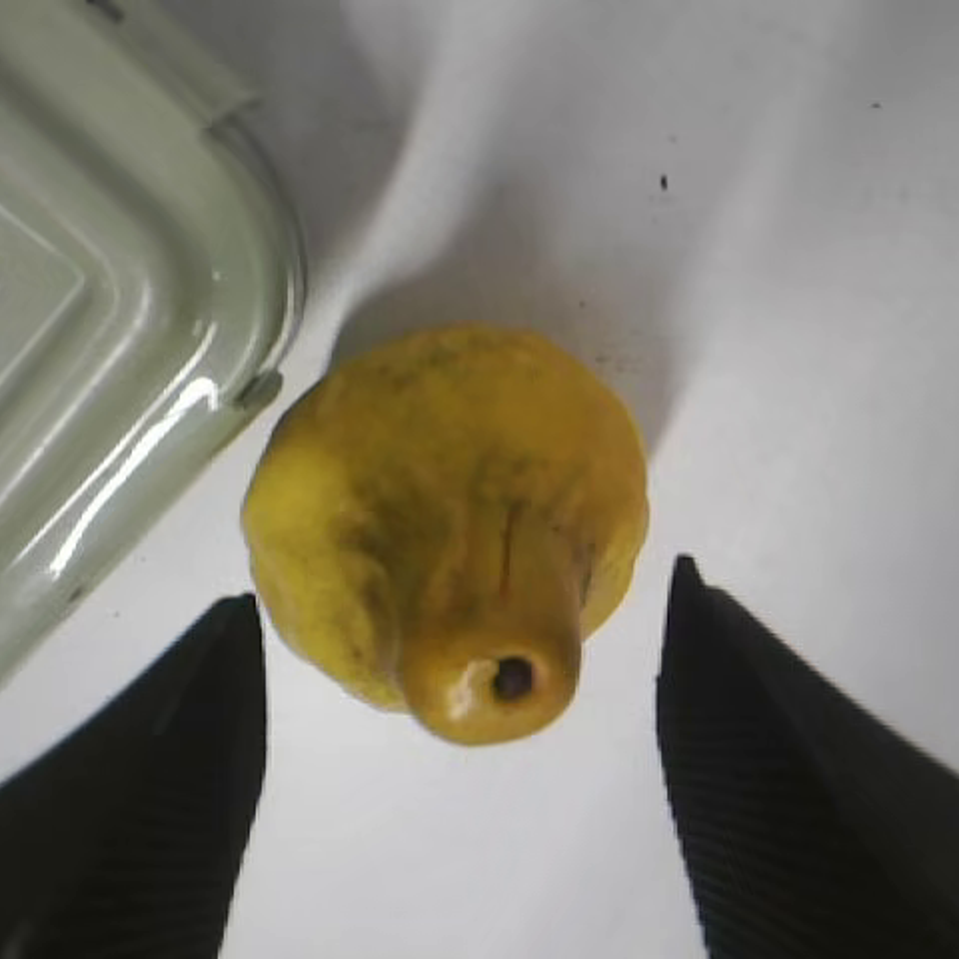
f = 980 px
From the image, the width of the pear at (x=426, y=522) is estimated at 7 centimeters.
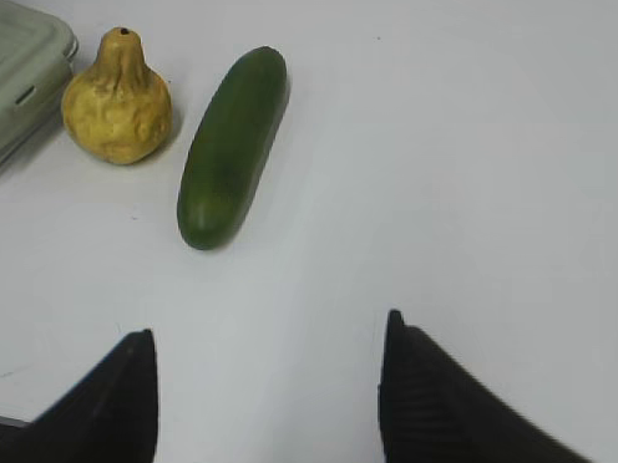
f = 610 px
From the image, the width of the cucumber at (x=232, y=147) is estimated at 5 centimeters.
